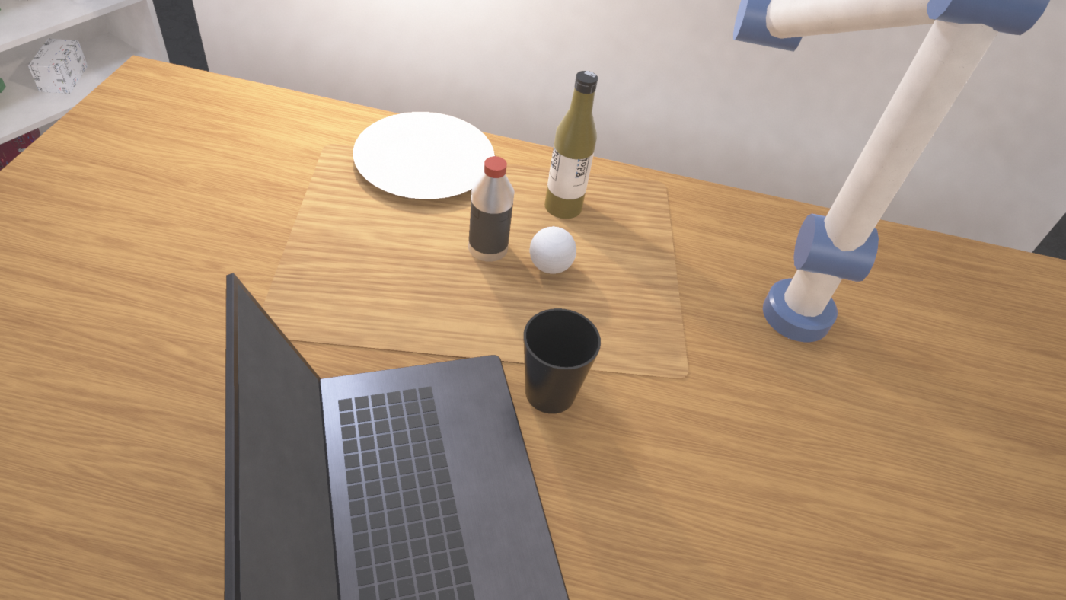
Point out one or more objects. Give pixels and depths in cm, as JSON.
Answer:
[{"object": "plate", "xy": [422, 154], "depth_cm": 122.4}]

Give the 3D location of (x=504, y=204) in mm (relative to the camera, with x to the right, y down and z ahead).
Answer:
(-38, -129, 1009)

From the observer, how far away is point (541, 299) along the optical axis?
41.17 inches

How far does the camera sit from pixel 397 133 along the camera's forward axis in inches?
49.13

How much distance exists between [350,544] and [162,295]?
0.445 metres

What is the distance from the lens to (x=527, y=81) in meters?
1.462

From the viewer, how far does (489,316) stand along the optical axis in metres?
1.015

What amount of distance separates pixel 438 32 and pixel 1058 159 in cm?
115.8

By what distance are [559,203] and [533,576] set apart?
0.572m

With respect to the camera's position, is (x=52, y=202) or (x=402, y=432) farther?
(x=52, y=202)

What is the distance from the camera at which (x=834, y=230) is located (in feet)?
3.051

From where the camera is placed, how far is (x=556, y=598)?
759mm

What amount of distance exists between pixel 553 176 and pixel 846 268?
428 millimetres

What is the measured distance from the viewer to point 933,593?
82.2cm

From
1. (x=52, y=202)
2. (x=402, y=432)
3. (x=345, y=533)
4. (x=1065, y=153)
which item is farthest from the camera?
(x=1065, y=153)

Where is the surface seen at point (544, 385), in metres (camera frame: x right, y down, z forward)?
(0.013, 0.100, 0.871)

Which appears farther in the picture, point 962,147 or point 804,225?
point 962,147

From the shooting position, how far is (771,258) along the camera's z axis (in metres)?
1.158
